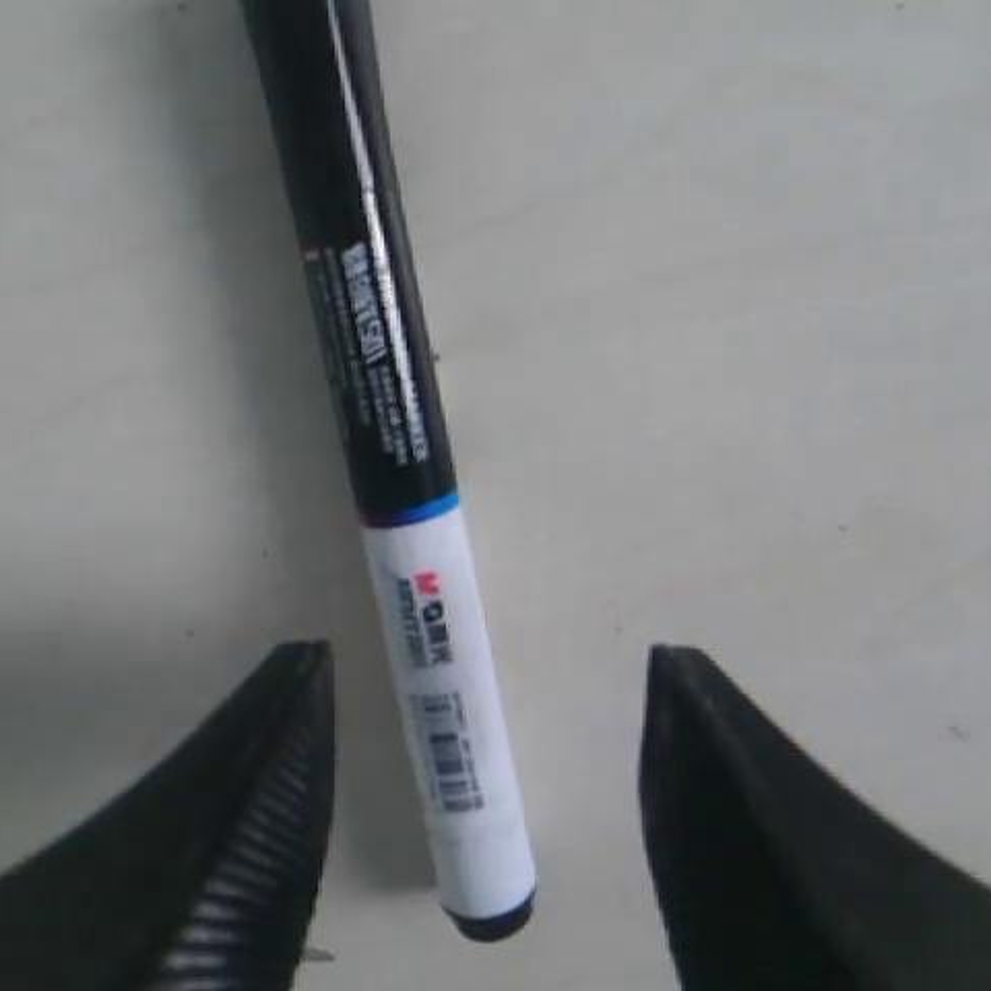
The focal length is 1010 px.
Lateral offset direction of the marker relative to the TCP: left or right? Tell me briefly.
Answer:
Left for the marker.
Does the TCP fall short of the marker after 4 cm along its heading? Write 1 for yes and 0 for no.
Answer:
0
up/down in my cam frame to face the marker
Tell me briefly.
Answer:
Up, in the camera frame.
